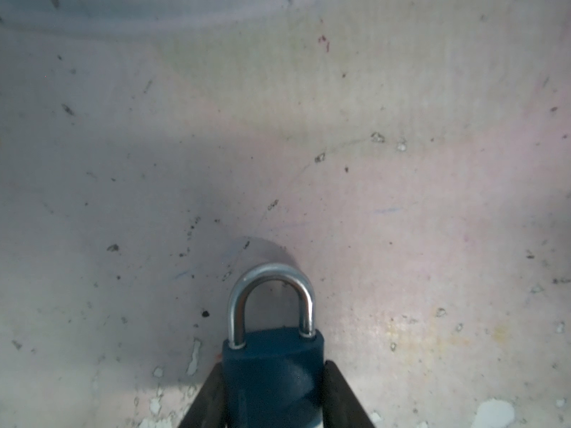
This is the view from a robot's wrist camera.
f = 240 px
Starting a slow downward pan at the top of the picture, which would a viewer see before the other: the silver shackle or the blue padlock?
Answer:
The silver shackle.
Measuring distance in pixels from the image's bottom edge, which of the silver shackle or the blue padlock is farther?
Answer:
The silver shackle.
